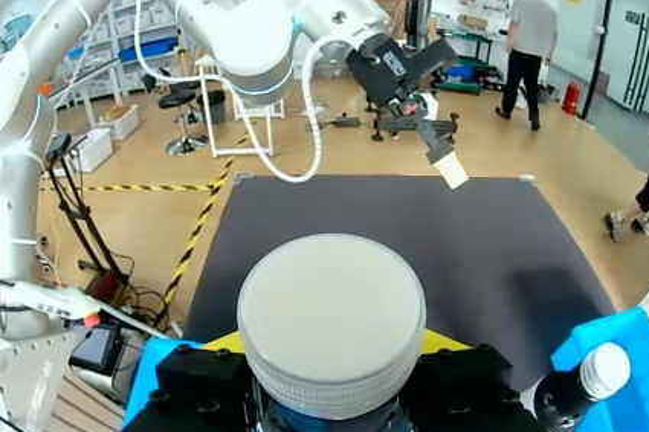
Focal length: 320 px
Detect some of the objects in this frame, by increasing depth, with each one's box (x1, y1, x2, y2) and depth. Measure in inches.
white storage bin: [67, 128, 113, 174], 78.2 in
black stool: [157, 85, 208, 156], 79.7 in
white storage bin: [101, 104, 139, 140], 90.4 in
blue plastic tray: [119, 37, 179, 63], 121.3 in
red fire extinguisher: [562, 81, 582, 114], 126.8 in

